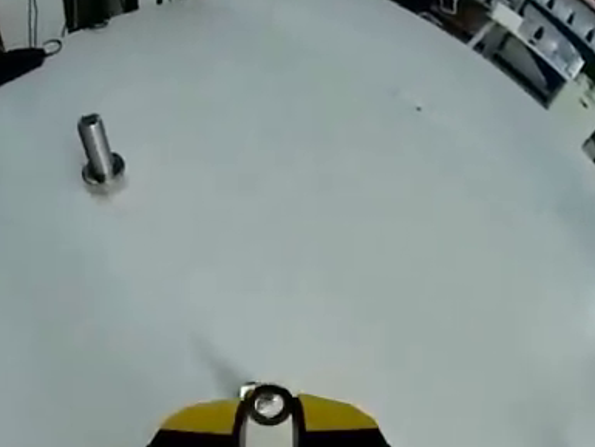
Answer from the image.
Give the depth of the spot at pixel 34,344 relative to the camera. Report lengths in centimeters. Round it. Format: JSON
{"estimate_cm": 15}
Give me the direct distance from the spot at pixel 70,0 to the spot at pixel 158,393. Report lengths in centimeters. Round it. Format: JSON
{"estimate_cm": 213}
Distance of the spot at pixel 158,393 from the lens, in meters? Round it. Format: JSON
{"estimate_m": 0.16}
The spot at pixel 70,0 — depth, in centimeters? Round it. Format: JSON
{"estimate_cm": 122}
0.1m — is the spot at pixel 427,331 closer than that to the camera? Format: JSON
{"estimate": false}
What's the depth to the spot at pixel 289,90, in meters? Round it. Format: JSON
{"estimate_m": 0.35}
